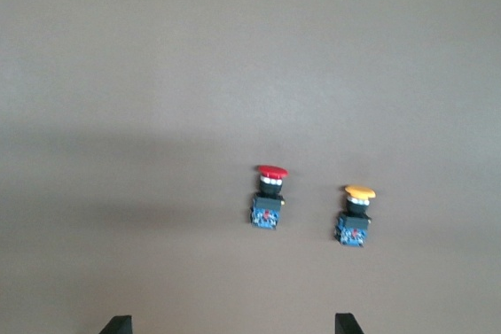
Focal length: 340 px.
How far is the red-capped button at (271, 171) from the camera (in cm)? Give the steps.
Physical span ~ 3.5 cm
Endpoints: (259, 170), (287, 174)
Span in the image = sqrt((287 - 259)**2 + (174 - 170)**2) = 28 px
Depth = focal length * physical span / span in the image = 340 * 3.5 / 28 = 42.5 cm
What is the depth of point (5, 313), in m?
0.45
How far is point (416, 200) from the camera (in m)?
0.48
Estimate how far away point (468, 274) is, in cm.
51.4
